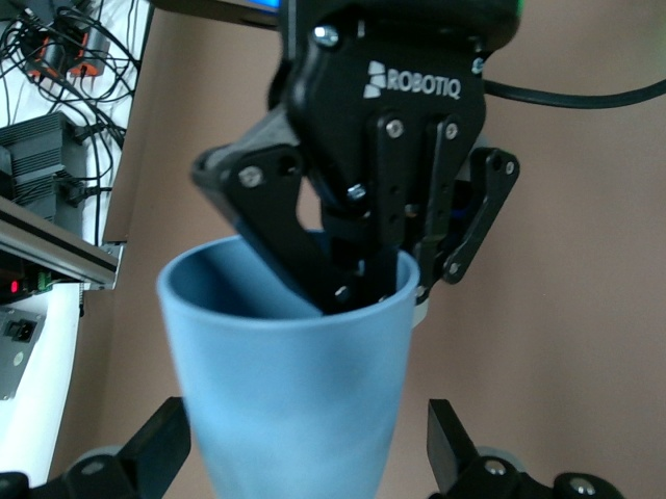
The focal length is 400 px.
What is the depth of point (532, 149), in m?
0.579
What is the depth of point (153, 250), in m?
0.587
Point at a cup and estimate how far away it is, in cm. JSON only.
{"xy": [292, 389], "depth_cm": 11.3}
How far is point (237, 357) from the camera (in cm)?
10.9
